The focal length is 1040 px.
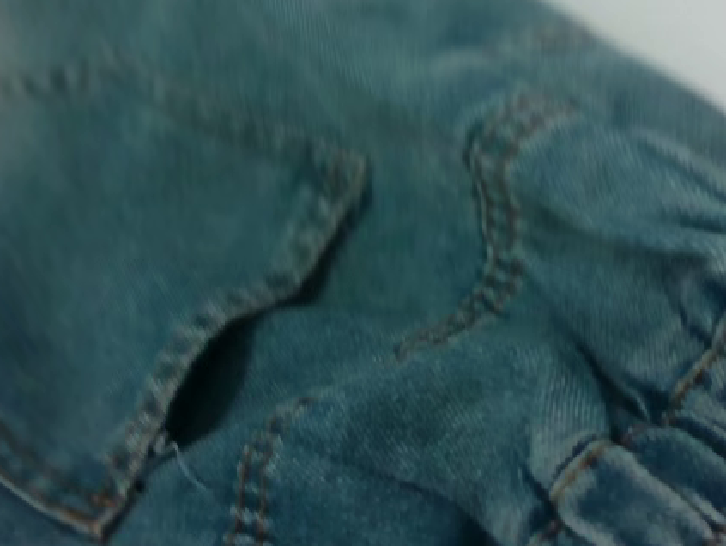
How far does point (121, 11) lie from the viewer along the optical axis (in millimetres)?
320

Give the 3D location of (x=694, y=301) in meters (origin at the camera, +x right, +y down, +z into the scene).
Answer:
(0.081, 0.007, 0.260)

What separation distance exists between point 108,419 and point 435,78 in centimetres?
13.0

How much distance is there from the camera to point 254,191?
29.7cm

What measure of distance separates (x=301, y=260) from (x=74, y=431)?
0.075m

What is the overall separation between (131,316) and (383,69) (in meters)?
0.100

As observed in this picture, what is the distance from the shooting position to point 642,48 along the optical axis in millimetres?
298

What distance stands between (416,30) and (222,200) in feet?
0.249

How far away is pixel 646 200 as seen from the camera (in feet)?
0.885

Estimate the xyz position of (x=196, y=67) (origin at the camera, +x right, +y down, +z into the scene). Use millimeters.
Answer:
(-50, -62, 310)

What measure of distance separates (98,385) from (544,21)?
164 millimetres

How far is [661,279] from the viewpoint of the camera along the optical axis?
263 millimetres

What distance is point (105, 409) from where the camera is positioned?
0.277 meters

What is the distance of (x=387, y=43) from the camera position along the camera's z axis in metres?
0.301

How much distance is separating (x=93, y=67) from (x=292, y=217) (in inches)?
3.22

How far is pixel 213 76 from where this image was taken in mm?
308

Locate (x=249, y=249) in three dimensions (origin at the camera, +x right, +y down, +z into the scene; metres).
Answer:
(-0.032, -0.006, 0.290)

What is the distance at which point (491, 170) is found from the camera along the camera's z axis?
11.07 inches
